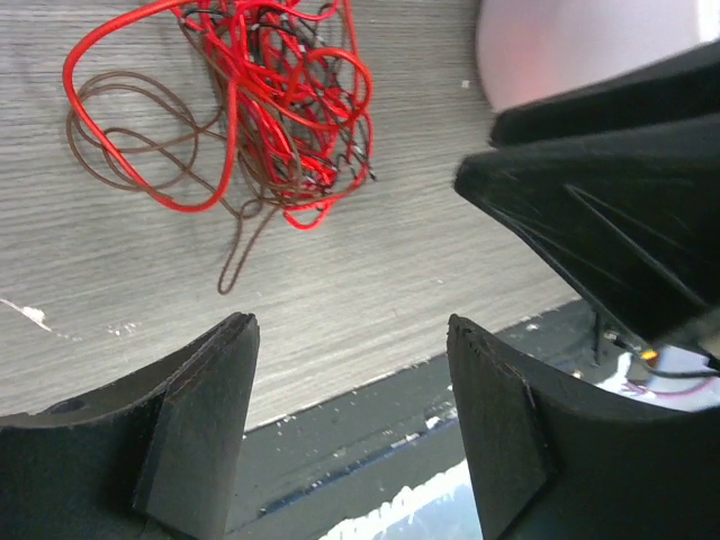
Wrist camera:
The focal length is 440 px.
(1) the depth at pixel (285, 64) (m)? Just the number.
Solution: 0.221
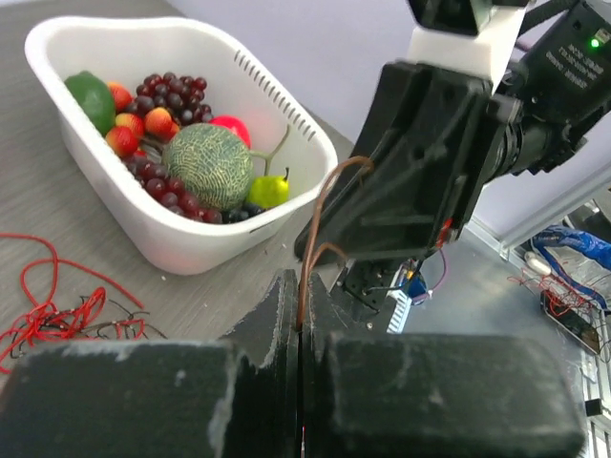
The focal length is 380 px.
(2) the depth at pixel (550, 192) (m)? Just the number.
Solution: 0.747
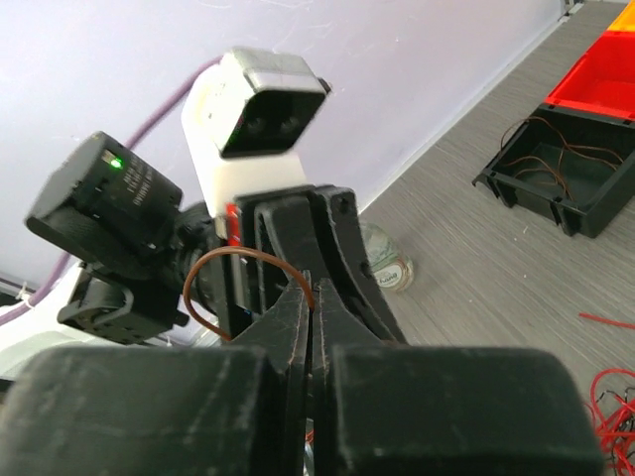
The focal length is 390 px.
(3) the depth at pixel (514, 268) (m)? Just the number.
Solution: 0.494
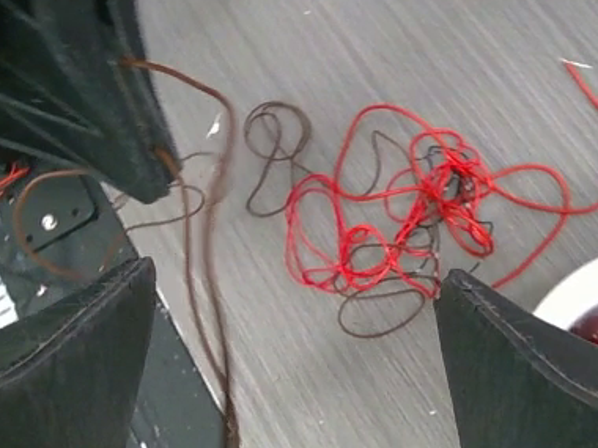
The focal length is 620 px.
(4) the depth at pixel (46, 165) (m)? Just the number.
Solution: 0.488
